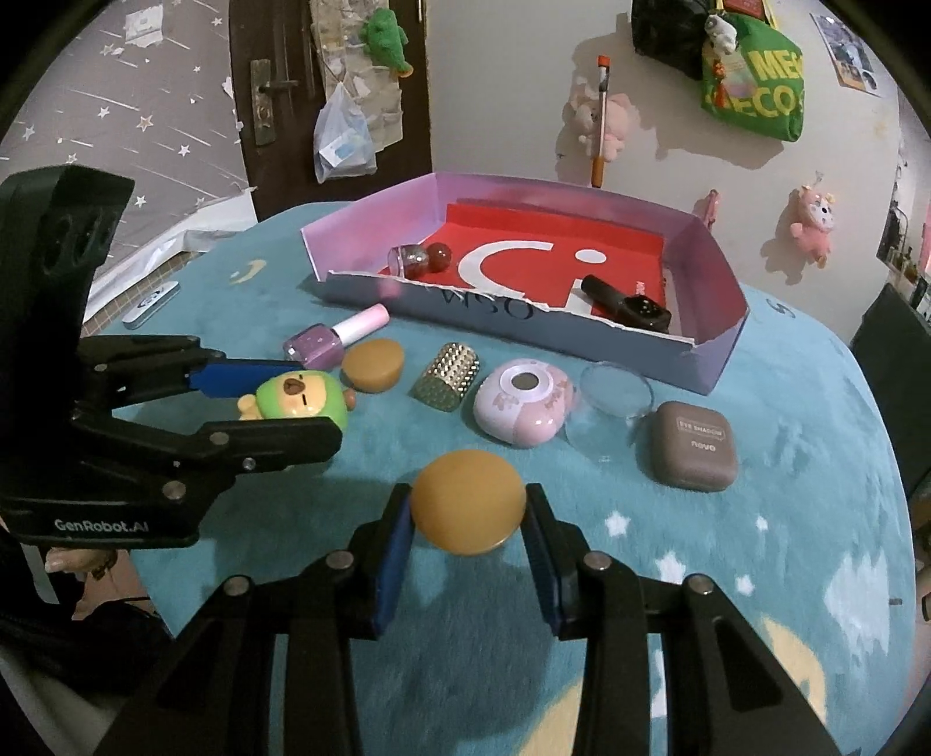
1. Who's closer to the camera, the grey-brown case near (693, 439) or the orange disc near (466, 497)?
the orange disc
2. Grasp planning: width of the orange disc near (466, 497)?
about 3.7 centimetres
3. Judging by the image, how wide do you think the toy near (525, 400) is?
about 4.4 centimetres
